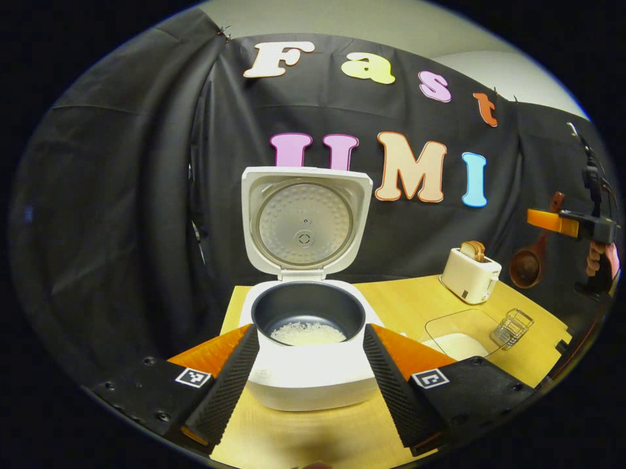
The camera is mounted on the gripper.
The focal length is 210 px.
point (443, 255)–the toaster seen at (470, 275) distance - 281 mm
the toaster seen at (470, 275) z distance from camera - 524 mm
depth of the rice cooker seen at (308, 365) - 193 mm
